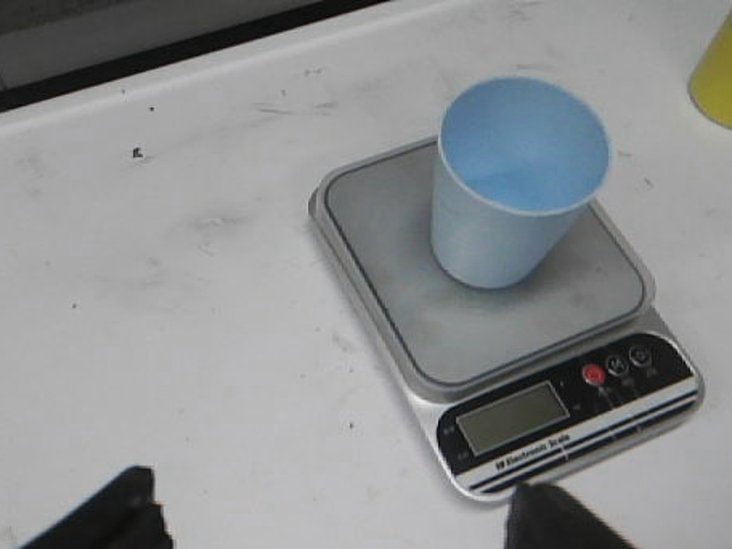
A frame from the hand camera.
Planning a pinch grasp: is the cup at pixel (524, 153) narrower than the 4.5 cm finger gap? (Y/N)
N.
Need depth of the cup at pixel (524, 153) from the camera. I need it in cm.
37.8 cm, roughly.
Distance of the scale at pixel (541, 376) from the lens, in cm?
40.1 cm.
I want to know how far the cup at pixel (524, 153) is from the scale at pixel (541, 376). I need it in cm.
It comes to 11.1 cm.
